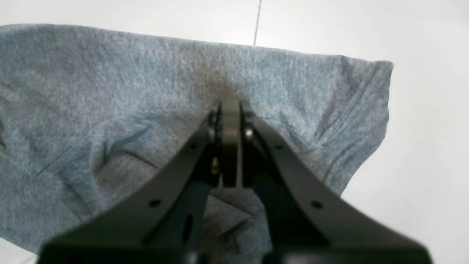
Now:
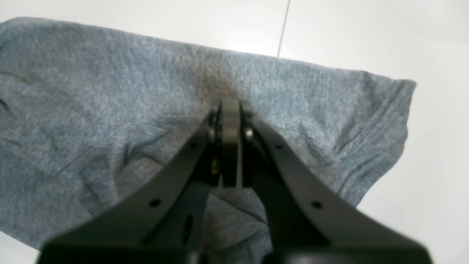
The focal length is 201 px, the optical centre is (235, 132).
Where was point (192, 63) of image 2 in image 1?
[165, 56]
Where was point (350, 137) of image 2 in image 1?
[330, 122]
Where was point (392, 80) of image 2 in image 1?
[368, 63]
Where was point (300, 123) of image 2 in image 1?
[280, 111]
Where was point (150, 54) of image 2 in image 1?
[122, 49]
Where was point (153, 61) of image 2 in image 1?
[126, 56]
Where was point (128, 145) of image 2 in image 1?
[106, 142]
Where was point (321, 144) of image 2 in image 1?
[302, 131]
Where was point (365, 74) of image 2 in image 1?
[342, 58]
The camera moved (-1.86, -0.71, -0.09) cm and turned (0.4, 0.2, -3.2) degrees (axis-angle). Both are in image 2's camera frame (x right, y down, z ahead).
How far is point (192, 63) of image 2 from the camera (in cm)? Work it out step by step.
Match in image 1: (165, 56)
Lens distortion: small
With the camera's turn undone = (165, 56) rotated by (-0.4, -0.2, 3.2) degrees = (169, 54)
Shift in x = 169 - 192 = -23 px
Pixels from centre = 169 - 235 = -66 px
Depth = (focal length × move right - pixels from centre × move ahead) / shift = (201 × (-1.86) - (-66) × (-0.09)) / (-23) = (-373.86 - 5.94) / (-23) = -379.8 / (-23) = 16.5 cm
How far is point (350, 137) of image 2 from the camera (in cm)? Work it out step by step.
Match in image 1: (330, 122)
Lens distortion: small
With the camera's turn undone = (330, 122) rotated by (-0.4, -0.2, 3.2) degrees = (329, 129)
Shift in x = 329 - 350 = -21 px
Pixels from centre = 329 - 235 = 94 px
Depth = (focal length × move right - pixels from centre × move ahead) / shift = (201 × (-1.86) - 94 × (-0.09)) / (-21) = (-373.86 - (-8.46)) / (-21) = -365.4 / (-21) = 17.4 cm
